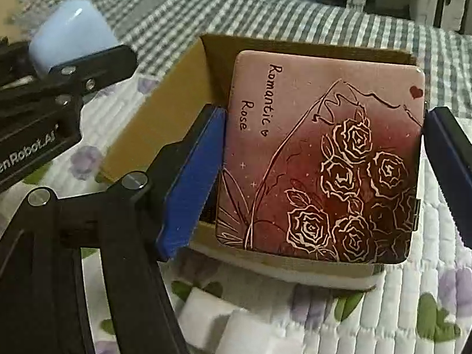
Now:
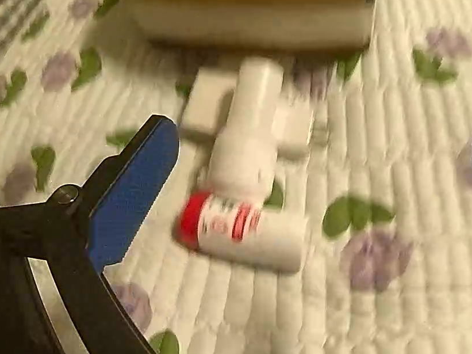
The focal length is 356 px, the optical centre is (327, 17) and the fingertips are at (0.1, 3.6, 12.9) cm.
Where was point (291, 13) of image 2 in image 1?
[297, 258]
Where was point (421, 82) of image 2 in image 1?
[419, 336]
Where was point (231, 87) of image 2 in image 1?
[224, 315]
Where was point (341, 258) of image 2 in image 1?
out of view
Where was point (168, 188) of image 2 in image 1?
out of view
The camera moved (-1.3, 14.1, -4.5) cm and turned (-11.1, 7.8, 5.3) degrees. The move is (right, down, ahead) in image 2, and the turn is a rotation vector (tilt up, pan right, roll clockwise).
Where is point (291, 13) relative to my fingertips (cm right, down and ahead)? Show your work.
Same point in image 1: (297, 258)
Lens distortion: too large to triangulate
Depth by eye ~ 27.0 cm
Right of the camera = (x - centre x) * depth / focal length = (291 - 327) * 27.0 / 356 = -2.7 cm
Down from the camera = (y - centre y) * depth / focal length = (13 - 17) * 27.0 / 356 = -0.3 cm
Offset = (right, down, depth) - fingertips = (-2.7, -0.3, 27.0) - (0.1, 3.6, 12.9) = (-2.8, -3.9, 14.1) cm
Between the fingers? no
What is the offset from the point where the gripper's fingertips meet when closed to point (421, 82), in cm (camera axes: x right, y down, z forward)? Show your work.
Same point in image 1: (419, 336)
Lens distortion: too large to triangulate
Depth by eye ~ 27.3 cm
Right of the camera ~ 7.5 cm
Down from the camera ~ 5.1 cm
Offset = (right, down, depth) - fingertips = (7.5, 5.1, 27.3) - (0.1, 3.6, 12.9) = (7.4, 1.5, 14.4) cm
Between the fingers? no
